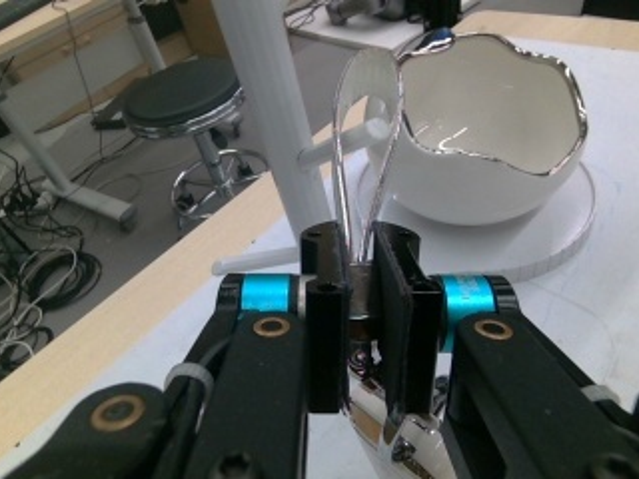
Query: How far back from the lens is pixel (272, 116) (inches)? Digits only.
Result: 6.2
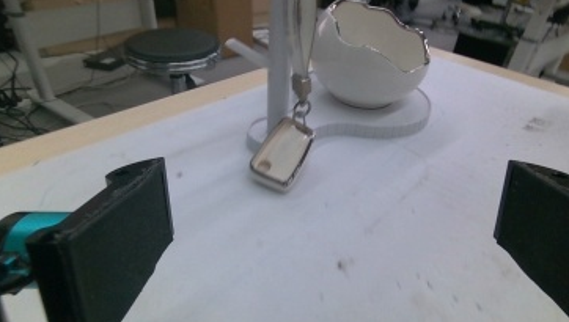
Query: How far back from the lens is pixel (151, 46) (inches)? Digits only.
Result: 43.9
